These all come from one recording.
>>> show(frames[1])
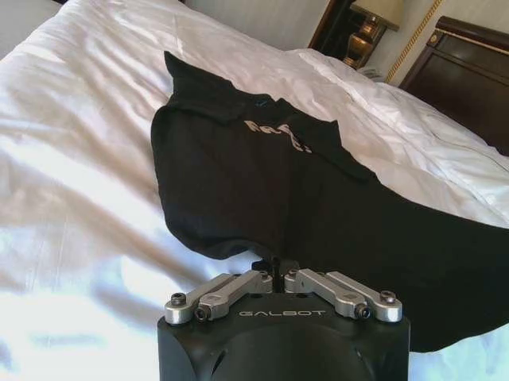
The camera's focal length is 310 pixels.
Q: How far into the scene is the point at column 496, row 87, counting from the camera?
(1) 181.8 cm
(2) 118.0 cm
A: (1) 181.8 cm
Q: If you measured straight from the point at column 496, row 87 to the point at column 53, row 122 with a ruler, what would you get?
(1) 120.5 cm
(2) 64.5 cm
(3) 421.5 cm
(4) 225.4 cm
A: (4) 225.4 cm
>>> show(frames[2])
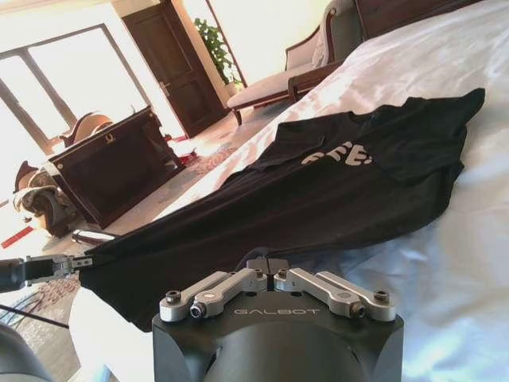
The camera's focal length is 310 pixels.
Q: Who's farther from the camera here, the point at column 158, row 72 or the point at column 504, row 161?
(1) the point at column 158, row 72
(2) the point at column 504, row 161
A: (1) the point at column 158, row 72
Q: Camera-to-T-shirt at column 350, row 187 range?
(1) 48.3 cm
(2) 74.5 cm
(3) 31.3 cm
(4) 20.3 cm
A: (1) 48.3 cm
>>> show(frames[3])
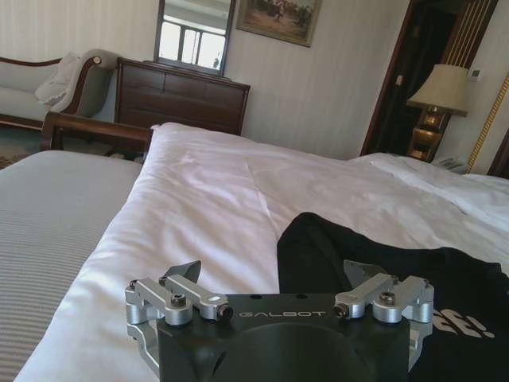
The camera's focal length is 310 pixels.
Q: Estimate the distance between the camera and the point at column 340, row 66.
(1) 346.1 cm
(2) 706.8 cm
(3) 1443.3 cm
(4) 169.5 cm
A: (1) 346.1 cm
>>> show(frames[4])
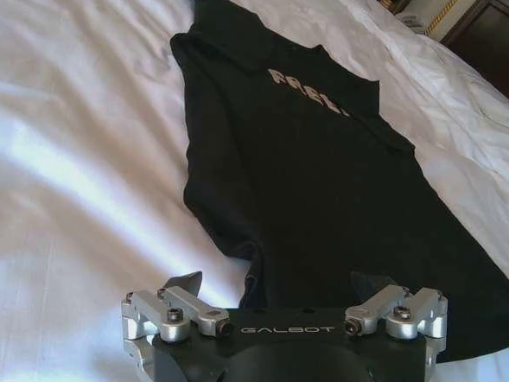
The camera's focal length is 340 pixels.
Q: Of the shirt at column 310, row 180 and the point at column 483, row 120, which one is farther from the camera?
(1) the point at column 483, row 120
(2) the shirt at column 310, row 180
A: (1) the point at column 483, row 120
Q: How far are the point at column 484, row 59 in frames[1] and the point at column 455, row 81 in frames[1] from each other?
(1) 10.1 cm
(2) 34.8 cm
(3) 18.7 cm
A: (3) 18.7 cm
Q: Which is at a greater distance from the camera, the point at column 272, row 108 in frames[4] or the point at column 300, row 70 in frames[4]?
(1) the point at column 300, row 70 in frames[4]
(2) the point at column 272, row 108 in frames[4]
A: (1) the point at column 300, row 70 in frames[4]
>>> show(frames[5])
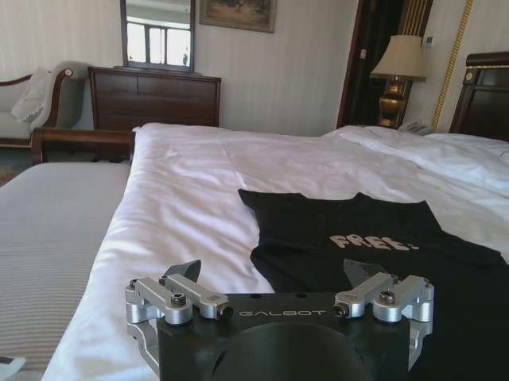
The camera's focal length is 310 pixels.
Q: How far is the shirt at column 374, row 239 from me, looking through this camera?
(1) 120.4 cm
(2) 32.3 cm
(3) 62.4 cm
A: (3) 62.4 cm
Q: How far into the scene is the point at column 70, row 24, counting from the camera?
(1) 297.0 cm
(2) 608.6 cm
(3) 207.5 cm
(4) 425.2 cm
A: (1) 297.0 cm
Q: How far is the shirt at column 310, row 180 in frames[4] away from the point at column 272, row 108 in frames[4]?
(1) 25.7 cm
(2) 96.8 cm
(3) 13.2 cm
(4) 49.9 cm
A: (3) 13.2 cm
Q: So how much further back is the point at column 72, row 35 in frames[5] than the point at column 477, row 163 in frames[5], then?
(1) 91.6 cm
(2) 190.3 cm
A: (2) 190.3 cm
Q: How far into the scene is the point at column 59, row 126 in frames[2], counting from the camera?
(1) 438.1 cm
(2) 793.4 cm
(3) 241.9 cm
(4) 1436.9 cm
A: (1) 438.1 cm
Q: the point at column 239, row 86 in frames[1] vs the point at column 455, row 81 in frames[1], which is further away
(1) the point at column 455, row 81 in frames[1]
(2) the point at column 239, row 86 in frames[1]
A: (1) the point at column 455, row 81 in frames[1]
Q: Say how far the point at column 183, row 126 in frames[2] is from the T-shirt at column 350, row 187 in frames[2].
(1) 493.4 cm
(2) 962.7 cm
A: (1) 493.4 cm
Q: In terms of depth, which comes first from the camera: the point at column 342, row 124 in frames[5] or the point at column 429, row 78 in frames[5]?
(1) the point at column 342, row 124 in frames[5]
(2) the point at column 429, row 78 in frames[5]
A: (2) the point at column 429, row 78 in frames[5]
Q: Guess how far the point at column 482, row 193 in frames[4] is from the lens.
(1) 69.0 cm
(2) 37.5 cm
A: (1) 69.0 cm
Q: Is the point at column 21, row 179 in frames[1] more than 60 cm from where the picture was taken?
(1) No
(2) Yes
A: (1) No
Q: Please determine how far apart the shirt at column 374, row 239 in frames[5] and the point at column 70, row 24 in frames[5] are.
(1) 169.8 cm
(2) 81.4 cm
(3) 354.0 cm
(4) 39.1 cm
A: (3) 354.0 cm
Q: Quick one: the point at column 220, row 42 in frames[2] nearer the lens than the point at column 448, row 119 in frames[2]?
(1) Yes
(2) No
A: (2) No
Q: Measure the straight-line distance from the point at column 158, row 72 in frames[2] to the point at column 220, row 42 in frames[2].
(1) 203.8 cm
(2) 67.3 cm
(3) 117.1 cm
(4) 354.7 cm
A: (3) 117.1 cm
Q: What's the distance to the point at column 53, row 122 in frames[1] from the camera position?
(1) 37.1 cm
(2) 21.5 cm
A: (1) 37.1 cm
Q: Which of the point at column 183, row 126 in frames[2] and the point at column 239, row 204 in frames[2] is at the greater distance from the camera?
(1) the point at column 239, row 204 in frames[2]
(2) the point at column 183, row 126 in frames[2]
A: (2) the point at column 183, row 126 in frames[2]
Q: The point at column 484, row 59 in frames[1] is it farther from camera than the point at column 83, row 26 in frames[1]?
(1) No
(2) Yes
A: (2) Yes
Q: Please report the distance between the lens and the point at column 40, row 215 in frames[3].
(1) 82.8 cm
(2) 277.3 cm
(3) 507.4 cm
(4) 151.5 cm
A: (1) 82.8 cm
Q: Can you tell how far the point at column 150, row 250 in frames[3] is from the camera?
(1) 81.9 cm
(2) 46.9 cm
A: (2) 46.9 cm
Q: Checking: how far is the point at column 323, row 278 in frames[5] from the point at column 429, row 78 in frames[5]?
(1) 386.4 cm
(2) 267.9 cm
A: (2) 267.9 cm
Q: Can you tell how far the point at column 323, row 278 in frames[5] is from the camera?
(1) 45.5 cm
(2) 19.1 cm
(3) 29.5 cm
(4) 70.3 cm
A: (1) 45.5 cm
